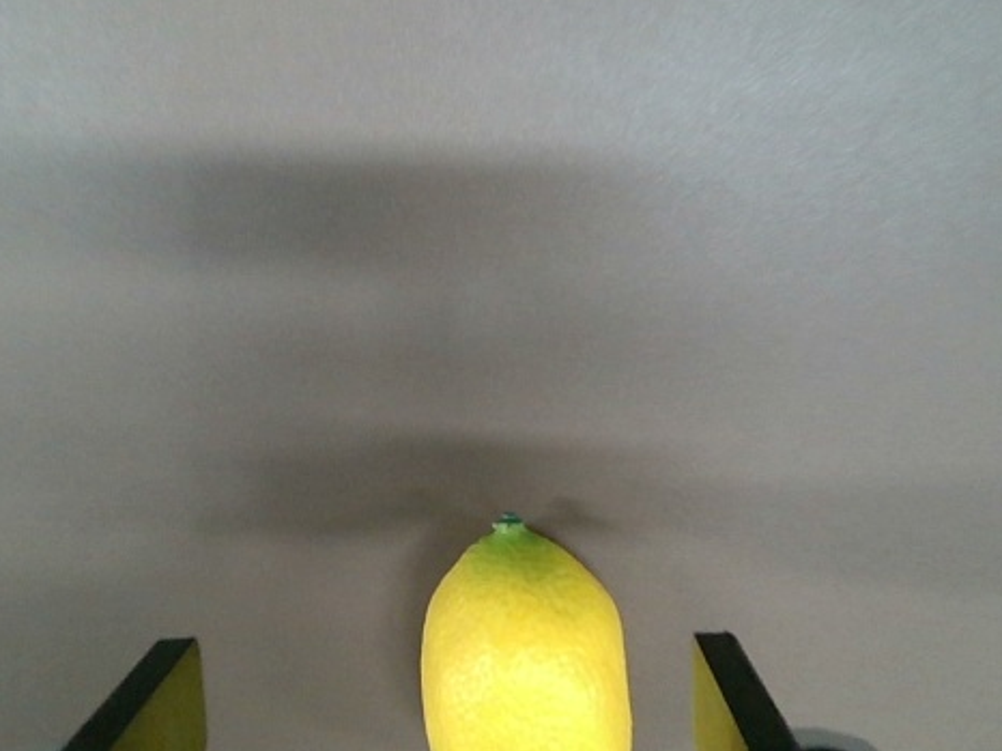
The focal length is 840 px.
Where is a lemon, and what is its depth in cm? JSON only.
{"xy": [525, 666], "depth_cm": 21.4}
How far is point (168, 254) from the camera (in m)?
0.25
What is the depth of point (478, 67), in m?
0.23
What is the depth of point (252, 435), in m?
0.26
